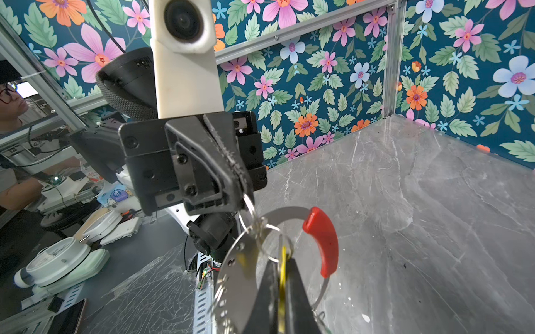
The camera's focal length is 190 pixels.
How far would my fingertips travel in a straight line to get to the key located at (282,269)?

0.6in

